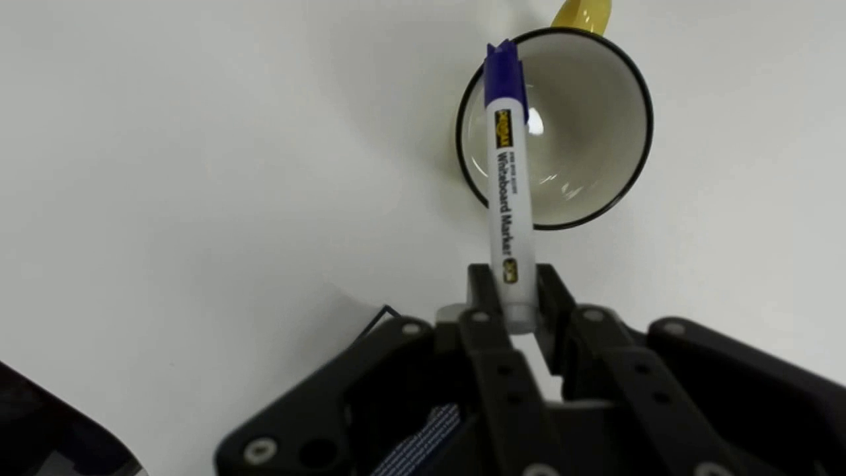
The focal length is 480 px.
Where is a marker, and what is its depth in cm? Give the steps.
Position in the image: (509, 223)
Edges: (489, 188), (528, 186)
Size in the image = √((528 − 489)² + (188 − 186)²) = 39 px
True size ≈ 1.4 cm
Depth = focal length × true size ÷ size in the image = 480 × 1.4 ÷ 39 = 17.2 cm
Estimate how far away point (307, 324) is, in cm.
34.9
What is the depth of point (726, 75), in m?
0.32
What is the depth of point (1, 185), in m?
0.32
